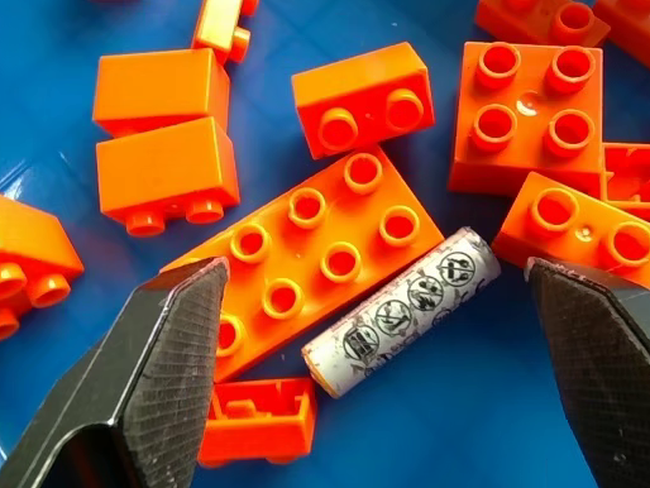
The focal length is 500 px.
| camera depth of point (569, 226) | 101 millimeters |
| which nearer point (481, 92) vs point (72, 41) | Point (481, 92) |
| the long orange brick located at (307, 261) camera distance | 116 millimeters |
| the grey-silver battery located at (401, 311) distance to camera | 108 millimeters |
